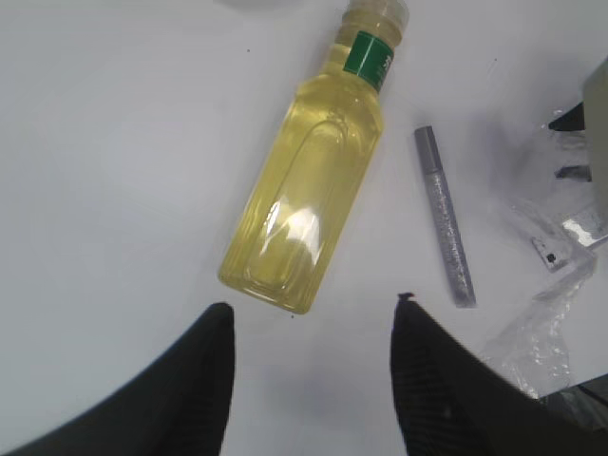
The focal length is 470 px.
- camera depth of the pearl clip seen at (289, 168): no pearl clip visible
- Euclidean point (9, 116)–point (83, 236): 9.3 centimeters
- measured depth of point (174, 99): 32.2 centimeters
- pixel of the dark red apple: can't see any dark red apple
